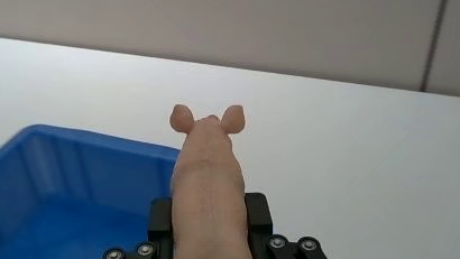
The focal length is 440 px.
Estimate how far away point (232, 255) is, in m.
0.14
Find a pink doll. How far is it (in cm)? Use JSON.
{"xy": [208, 176], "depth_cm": 16.1}
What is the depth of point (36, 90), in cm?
56.0
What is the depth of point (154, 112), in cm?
50.2
